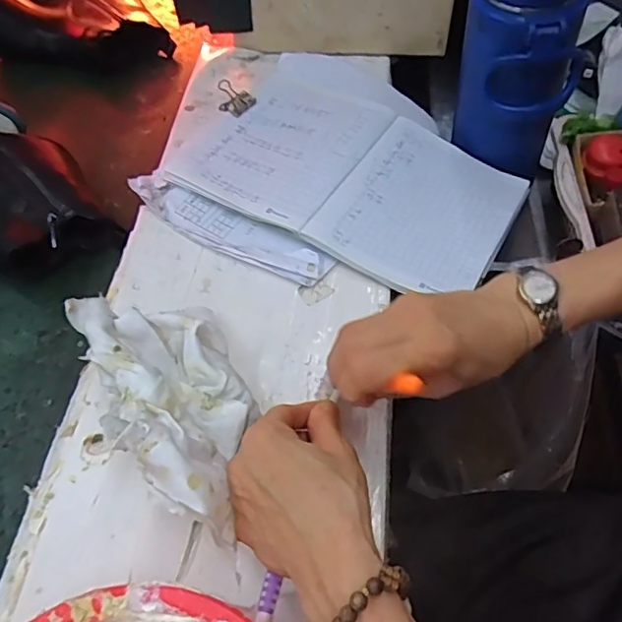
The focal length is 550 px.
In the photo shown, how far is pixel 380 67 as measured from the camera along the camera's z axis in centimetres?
64.7

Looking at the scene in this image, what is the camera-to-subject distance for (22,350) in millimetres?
483

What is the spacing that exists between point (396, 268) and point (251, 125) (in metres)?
0.232

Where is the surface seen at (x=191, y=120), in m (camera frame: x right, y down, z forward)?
(-0.129, -0.206, 0.594)

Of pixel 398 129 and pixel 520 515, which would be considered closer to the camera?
pixel 520 515

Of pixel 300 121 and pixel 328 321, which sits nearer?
pixel 328 321

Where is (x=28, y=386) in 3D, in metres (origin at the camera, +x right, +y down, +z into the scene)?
(-0.237, 0.063, 0.462)

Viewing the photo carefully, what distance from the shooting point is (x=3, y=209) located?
1.682 feet

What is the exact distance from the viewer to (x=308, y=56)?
0.653m

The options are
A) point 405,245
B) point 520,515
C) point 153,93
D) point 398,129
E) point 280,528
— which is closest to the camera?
point 280,528

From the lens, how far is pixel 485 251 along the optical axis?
49.7 centimetres

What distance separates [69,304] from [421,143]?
0.380 meters

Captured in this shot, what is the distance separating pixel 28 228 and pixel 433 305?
0.376m

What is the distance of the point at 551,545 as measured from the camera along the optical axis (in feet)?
1.312

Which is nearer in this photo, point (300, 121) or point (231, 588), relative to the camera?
point (231, 588)

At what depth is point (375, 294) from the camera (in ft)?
1.532

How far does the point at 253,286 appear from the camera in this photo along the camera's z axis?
47.4cm

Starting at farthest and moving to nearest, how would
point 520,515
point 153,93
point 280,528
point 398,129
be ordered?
point 153,93 > point 398,129 > point 520,515 > point 280,528

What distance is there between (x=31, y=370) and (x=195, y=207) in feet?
0.668

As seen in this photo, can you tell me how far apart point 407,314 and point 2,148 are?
45.4 centimetres

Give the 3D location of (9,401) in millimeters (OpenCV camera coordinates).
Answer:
(-249, 74, 455)

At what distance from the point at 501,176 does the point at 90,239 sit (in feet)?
1.359

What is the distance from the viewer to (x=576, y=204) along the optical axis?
0.554 metres
